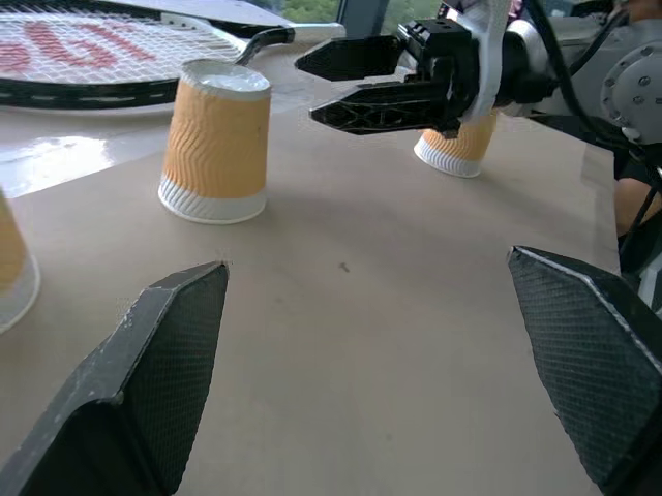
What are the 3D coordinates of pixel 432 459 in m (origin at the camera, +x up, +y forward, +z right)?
(-0.087, 0.168, 0.042)

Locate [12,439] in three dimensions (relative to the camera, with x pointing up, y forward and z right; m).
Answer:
(-0.065, 0.137, -0.108)

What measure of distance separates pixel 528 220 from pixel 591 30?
159 mm

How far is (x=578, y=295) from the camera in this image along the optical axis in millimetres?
73

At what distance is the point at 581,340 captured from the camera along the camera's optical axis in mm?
72

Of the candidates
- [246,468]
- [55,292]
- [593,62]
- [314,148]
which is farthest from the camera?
[314,148]

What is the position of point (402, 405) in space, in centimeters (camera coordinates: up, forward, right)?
(-7.1, 18.6, 3.3)

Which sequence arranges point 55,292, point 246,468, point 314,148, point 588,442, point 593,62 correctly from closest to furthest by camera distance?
point 588,442 → point 246,468 → point 55,292 → point 593,62 → point 314,148

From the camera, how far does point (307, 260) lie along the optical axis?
25.0 cm

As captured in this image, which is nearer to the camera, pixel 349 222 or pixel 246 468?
pixel 246 468

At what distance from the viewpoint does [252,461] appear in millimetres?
151

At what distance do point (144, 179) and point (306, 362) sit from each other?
178mm

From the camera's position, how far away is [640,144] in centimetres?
29.1

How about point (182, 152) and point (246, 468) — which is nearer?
point (246, 468)

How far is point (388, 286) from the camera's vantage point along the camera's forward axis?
0.25 metres

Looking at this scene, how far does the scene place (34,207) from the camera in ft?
0.76

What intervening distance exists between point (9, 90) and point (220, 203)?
18.8cm

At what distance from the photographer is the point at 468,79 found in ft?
0.82

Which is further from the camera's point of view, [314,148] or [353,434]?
[314,148]

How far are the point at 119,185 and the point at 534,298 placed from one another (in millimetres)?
261

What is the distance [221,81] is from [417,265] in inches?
6.49

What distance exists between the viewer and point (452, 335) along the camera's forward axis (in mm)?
229

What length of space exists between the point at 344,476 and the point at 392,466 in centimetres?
2.1
